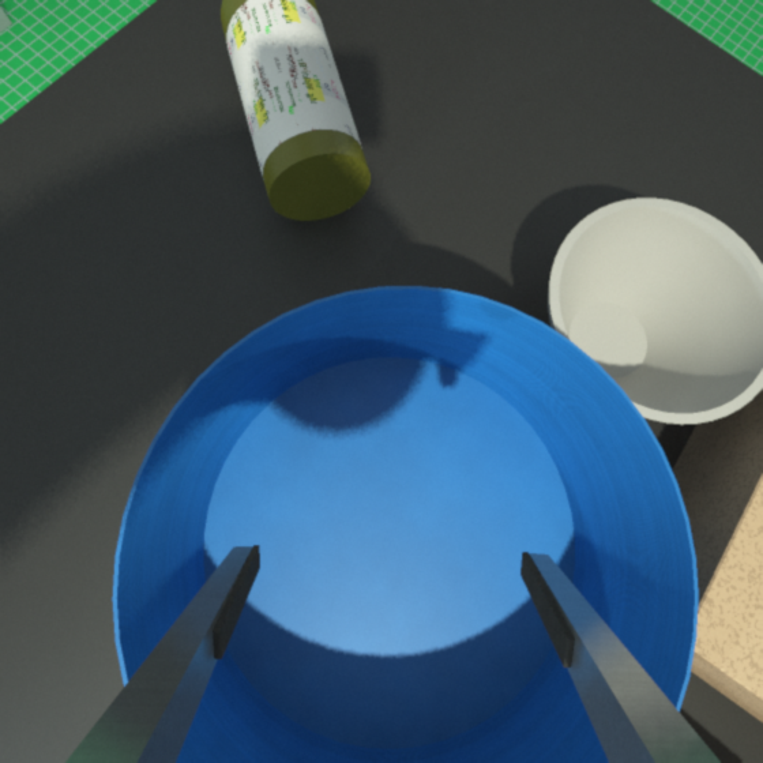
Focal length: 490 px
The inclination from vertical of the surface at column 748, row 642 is 90 deg.
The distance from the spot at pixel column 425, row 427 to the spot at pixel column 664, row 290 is 16 cm.
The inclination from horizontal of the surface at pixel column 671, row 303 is 58 deg.
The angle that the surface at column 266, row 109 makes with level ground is 40 deg.
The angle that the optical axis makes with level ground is 76 deg.
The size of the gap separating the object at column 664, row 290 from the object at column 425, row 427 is 1 cm.
